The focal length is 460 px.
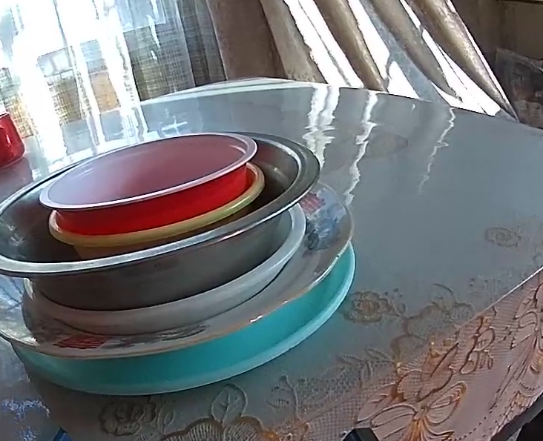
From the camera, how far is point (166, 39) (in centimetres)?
125.8

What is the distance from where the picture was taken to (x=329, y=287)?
213 mm

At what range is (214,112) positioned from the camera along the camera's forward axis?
74.1 centimetres

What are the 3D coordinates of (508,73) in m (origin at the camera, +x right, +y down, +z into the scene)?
(1.173, -0.770, 1.958)

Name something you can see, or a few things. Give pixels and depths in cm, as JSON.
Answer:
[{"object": "table", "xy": [477, 207], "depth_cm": 31.9}]

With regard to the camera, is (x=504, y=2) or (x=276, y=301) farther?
(x=504, y=2)

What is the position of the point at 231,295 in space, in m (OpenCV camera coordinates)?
(-0.016, 0.030, 0.180)

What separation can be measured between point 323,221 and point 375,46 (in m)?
1.144

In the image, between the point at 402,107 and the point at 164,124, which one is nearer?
the point at 402,107

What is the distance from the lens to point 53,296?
0.185 m

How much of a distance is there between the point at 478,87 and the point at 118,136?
1328 millimetres

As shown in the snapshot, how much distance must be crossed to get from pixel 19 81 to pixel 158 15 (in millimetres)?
439

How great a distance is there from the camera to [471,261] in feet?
0.834

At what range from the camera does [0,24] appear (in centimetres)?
106.8

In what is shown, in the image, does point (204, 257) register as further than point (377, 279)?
No

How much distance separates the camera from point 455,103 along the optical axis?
56.11 inches

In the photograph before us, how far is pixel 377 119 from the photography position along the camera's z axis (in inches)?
22.79

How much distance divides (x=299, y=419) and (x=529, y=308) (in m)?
0.167
